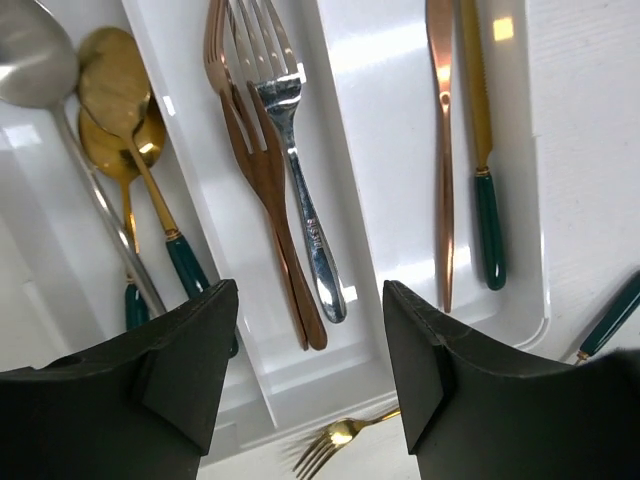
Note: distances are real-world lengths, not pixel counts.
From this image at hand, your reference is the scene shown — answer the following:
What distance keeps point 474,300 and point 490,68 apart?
15.2 cm

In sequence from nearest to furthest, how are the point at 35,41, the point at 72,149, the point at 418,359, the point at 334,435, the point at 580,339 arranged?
the point at 418,359 → the point at 35,41 → the point at 72,149 → the point at 334,435 → the point at 580,339

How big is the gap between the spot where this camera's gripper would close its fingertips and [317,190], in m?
0.092

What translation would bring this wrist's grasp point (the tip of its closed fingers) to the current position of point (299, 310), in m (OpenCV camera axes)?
(-0.009, 0.024, 0.097)

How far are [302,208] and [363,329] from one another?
9.4cm

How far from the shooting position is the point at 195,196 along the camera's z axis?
0.689 feet

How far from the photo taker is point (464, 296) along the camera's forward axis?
27.4 centimetres

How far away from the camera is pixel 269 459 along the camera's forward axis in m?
0.284

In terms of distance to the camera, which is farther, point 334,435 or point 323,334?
point 334,435

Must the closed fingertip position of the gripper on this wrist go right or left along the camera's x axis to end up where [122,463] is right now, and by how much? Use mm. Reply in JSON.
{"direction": "left", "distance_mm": 31}

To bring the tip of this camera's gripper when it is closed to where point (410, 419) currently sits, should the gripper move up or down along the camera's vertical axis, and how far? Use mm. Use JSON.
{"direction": "down", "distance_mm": 30}

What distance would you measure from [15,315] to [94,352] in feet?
0.597

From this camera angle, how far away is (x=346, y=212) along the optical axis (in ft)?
0.773

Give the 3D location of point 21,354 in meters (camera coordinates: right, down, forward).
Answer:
(-0.173, 0.062, 0.222)

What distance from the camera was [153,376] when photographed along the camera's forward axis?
0.258 ft

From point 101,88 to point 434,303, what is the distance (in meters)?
0.231

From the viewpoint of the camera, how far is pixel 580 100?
255 mm

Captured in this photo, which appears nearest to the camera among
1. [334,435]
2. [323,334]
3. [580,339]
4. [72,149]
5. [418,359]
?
[418,359]

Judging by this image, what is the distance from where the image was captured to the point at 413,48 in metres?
0.218

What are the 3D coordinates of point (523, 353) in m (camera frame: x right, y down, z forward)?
(0.040, 0.021, 0.077)

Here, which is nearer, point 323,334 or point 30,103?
point 30,103

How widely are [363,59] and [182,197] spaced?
4.90 inches

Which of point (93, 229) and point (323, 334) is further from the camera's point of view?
point (323, 334)

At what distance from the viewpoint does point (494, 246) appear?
0.255 metres

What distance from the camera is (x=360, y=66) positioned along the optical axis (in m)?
0.214

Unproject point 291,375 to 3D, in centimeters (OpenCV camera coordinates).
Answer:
(-2.1, 8.7, 26.2)

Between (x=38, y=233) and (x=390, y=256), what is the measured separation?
0.194 meters
